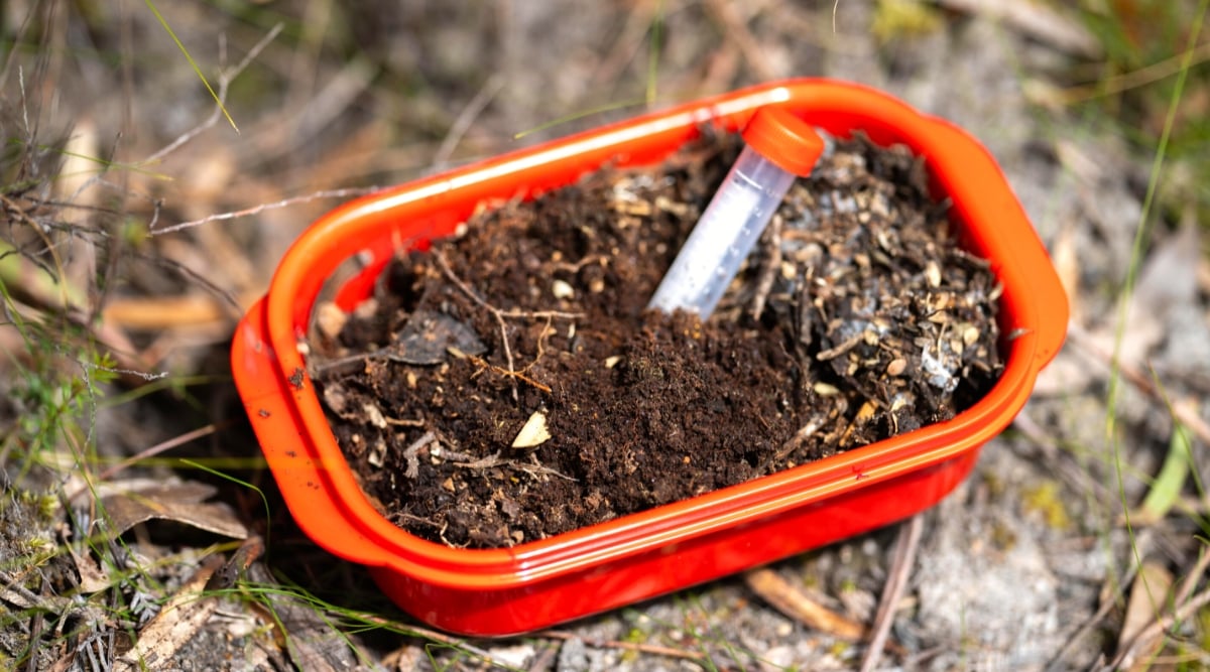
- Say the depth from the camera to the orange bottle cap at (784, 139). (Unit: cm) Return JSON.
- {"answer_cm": 42.9}
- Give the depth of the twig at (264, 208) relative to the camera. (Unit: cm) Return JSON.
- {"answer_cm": 43.5}
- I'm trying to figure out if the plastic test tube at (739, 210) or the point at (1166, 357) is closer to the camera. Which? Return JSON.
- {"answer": "plastic test tube at (739, 210)"}
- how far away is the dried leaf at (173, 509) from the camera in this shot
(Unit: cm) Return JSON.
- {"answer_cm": 44.7}
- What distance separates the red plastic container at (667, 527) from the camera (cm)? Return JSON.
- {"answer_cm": 39.9}
